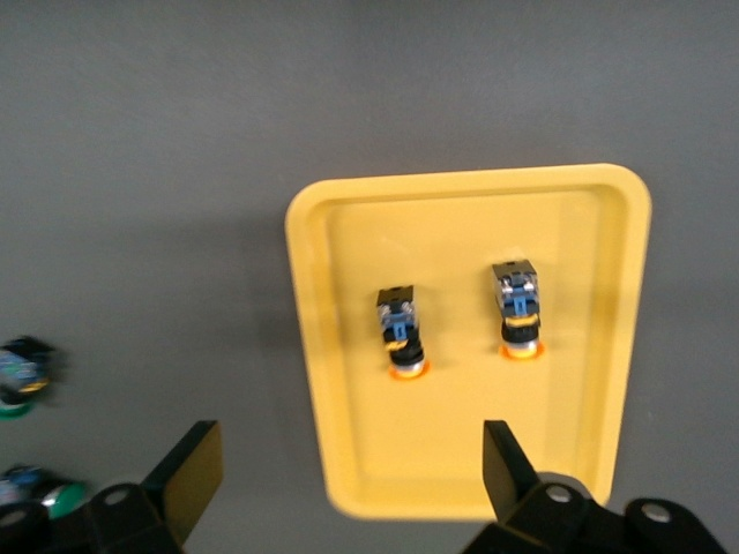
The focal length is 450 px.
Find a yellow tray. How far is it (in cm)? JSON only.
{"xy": [401, 441], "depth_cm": 44.6}
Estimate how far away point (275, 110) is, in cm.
34.4
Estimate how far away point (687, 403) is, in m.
0.404
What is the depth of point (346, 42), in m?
0.323
